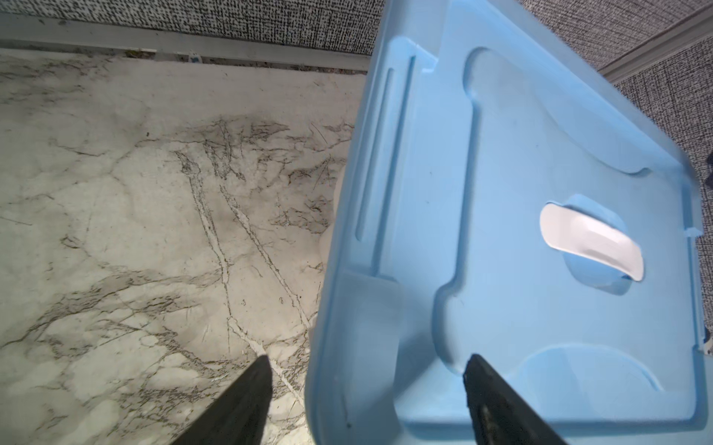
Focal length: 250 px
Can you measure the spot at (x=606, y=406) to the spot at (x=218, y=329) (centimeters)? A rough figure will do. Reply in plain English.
roughly 29 cm
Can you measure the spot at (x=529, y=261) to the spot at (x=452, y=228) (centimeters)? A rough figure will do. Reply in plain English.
roughly 6 cm
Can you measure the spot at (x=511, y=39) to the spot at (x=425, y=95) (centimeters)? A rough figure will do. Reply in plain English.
roughly 8 cm
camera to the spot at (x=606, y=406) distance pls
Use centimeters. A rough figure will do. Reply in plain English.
15 cm.
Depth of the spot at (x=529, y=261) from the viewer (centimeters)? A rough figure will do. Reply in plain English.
Maybe 14 cm.
